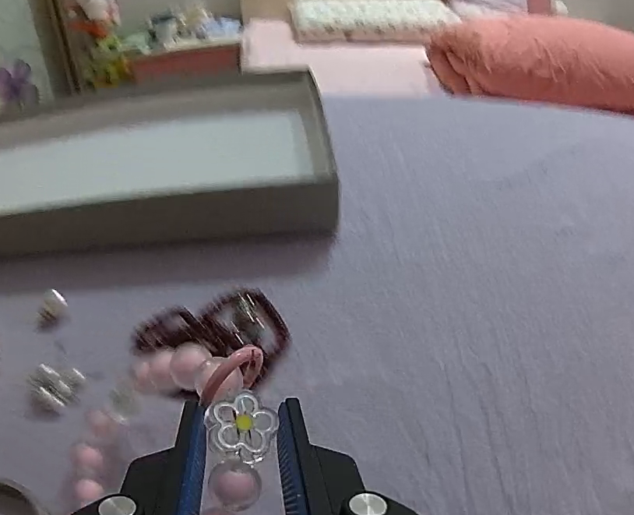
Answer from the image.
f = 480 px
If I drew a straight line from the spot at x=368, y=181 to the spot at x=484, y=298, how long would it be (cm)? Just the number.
11.8

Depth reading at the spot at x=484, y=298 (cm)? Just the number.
22.3

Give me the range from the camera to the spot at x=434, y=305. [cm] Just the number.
21.9

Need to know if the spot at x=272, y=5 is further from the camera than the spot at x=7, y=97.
Yes

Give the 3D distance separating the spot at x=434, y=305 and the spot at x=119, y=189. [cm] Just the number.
22.1

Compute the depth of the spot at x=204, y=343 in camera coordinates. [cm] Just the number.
19.6

